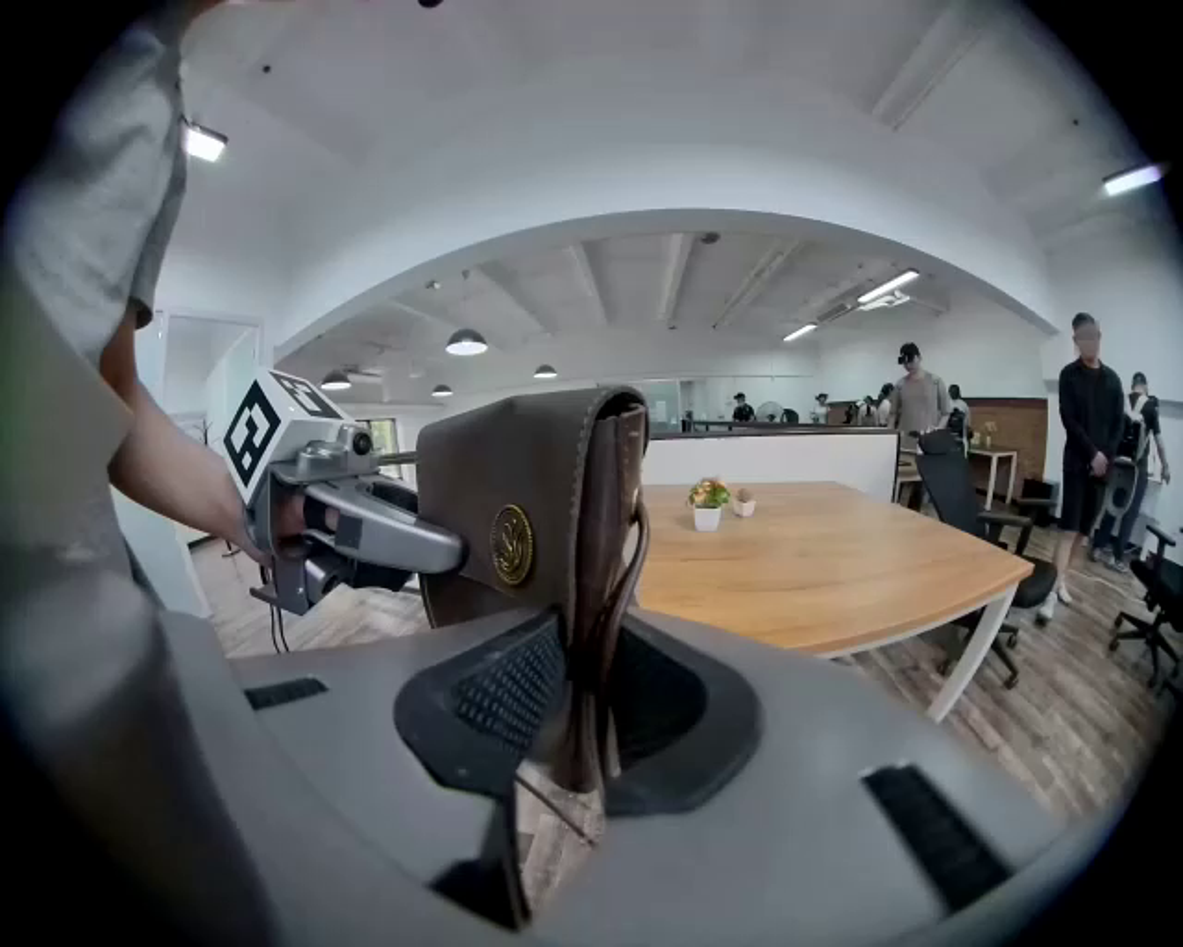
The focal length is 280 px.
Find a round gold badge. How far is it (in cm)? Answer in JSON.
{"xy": [525, 526], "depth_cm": 11.0}
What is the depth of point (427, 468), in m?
0.140
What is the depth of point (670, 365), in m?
5.773
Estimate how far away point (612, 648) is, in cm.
8.9
